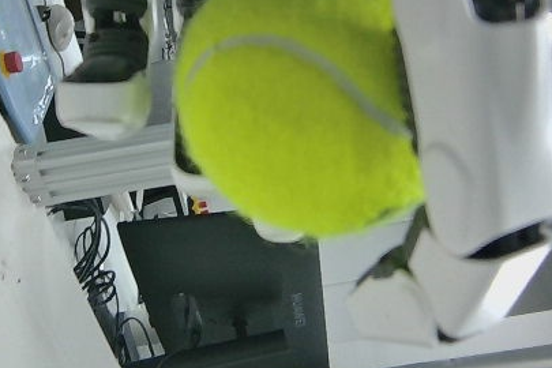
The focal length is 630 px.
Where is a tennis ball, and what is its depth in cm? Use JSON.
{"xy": [301, 98], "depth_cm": 9.8}
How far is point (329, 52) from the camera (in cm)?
9.5
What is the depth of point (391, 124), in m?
0.097
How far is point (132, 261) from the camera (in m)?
1.067
